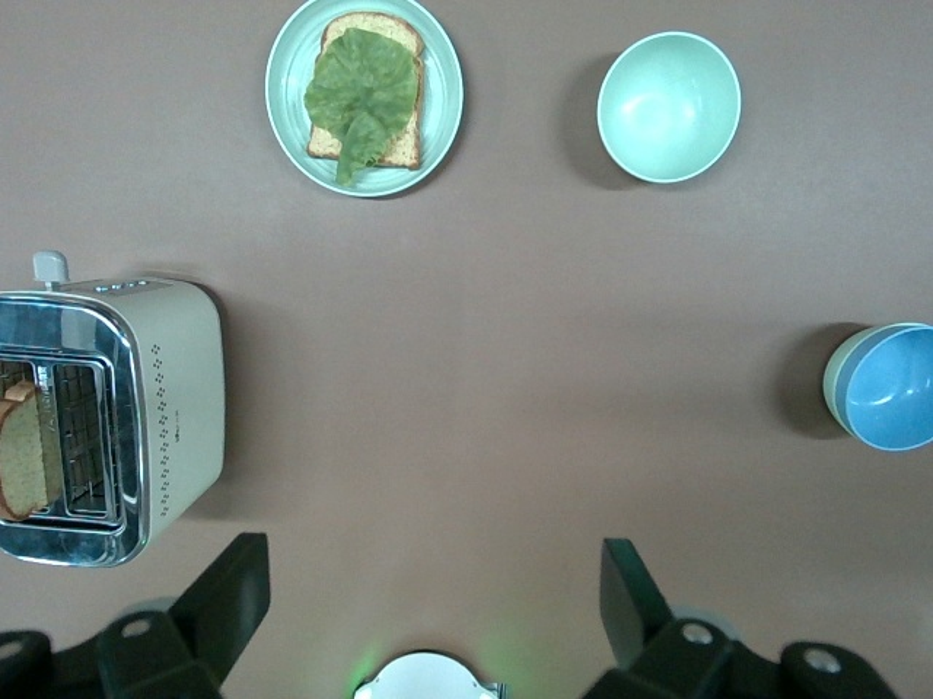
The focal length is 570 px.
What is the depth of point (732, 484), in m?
0.67
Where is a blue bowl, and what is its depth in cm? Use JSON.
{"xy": [897, 391], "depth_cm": 61.5}
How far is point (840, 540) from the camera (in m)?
0.68
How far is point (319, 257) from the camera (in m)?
0.62
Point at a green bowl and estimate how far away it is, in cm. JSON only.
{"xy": [831, 382], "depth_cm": 59.3}
